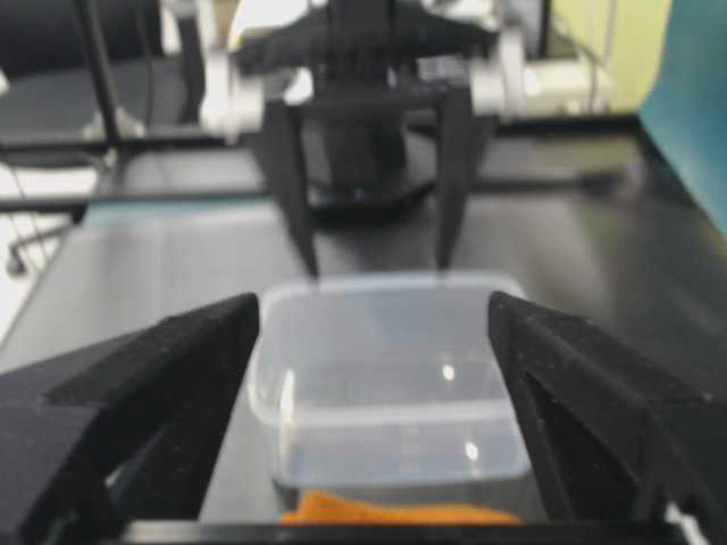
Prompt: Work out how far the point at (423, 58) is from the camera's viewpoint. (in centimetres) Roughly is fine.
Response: 32 centimetres

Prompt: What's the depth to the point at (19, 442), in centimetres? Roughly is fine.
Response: 8 centimetres

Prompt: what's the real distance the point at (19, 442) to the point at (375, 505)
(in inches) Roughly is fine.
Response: 15 inches

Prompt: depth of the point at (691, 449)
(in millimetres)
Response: 81 millimetres

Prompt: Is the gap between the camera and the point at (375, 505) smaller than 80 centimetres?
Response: yes

